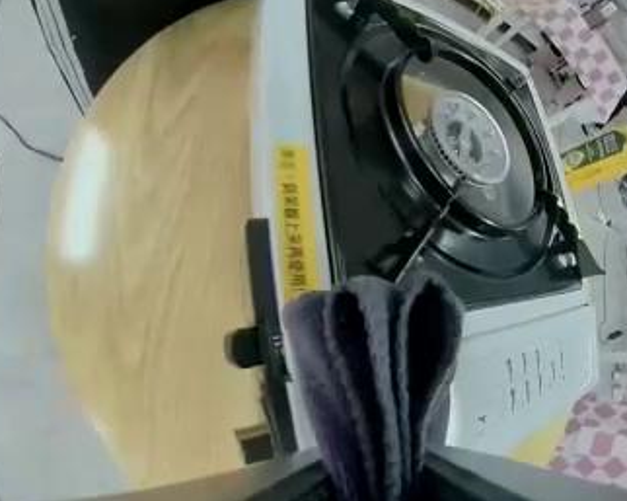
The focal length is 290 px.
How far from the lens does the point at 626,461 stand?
409mm

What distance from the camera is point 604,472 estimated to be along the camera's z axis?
46.9 cm

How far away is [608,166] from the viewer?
24.2cm

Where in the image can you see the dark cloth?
[374, 375]

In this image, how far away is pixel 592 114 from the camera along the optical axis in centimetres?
117.2

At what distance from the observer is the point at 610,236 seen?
1895mm

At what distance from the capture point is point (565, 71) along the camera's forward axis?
210.7cm

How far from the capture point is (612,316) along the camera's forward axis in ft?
5.243
